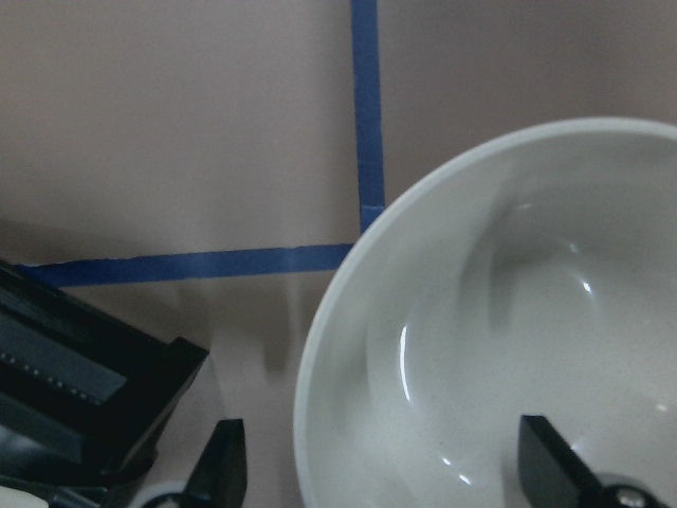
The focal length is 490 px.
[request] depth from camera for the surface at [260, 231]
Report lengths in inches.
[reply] It's 7.2 in away.
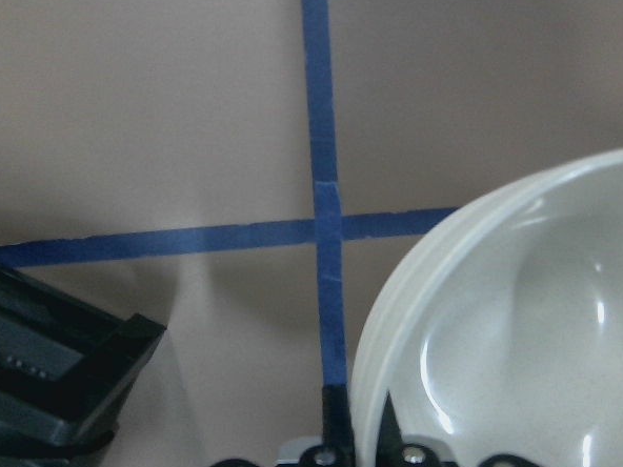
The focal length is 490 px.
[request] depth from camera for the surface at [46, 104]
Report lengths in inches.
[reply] It's 7.5 in away.
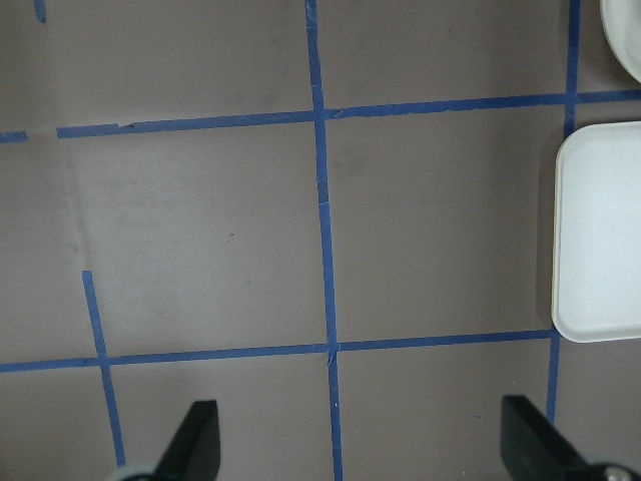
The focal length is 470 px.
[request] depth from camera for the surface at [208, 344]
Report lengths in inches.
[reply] It's 19.6 in away.
